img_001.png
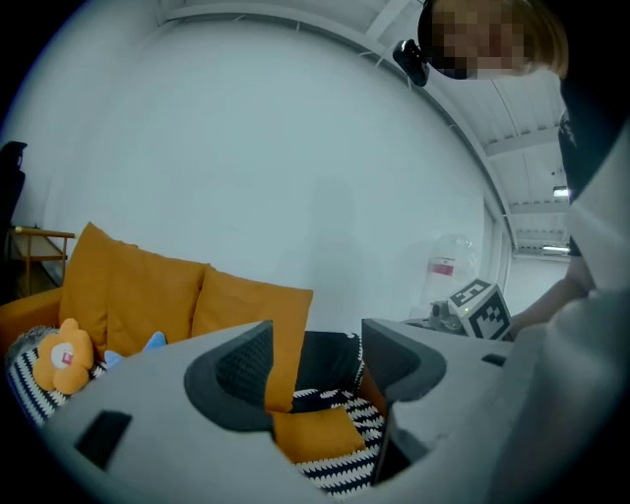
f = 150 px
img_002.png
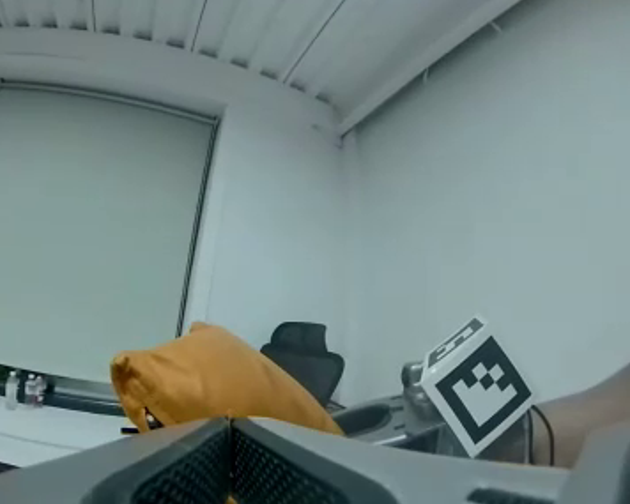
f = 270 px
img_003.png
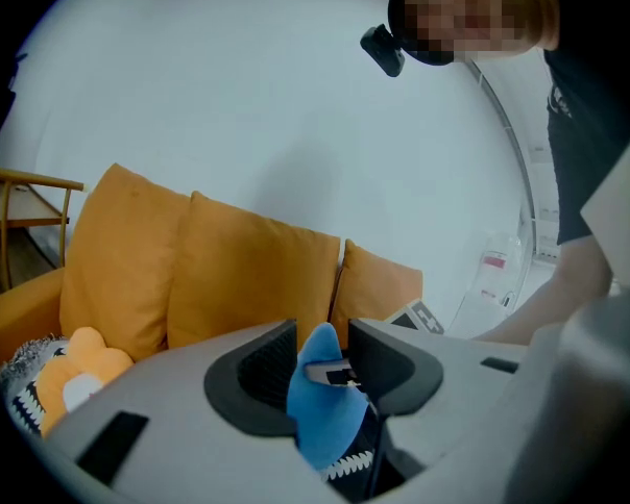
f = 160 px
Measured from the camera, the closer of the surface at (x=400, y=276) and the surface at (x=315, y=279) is the surface at (x=315, y=279).
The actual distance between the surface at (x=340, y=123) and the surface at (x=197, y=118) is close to 437 millimeters.
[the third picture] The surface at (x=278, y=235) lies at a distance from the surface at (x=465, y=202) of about 1000 millimeters.
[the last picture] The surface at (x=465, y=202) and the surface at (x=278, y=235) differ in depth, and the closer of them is the surface at (x=278, y=235).
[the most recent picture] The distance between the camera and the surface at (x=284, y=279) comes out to 324 millimeters.
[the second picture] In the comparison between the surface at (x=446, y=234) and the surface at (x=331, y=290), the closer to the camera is the surface at (x=446, y=234).
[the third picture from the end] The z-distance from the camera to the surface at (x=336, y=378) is 540 millimeters.
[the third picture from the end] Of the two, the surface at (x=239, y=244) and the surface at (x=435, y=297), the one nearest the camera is the surface at (x=239, y=244).
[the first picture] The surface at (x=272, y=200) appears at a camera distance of 559 millimeters.
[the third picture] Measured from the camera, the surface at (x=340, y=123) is 409 millimeters away.
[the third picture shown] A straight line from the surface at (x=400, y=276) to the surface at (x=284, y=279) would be 368 millimeters long.
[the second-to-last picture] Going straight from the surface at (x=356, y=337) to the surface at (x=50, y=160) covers 2280 millimeters.
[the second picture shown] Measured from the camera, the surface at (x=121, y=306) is 1204 millimeters away.
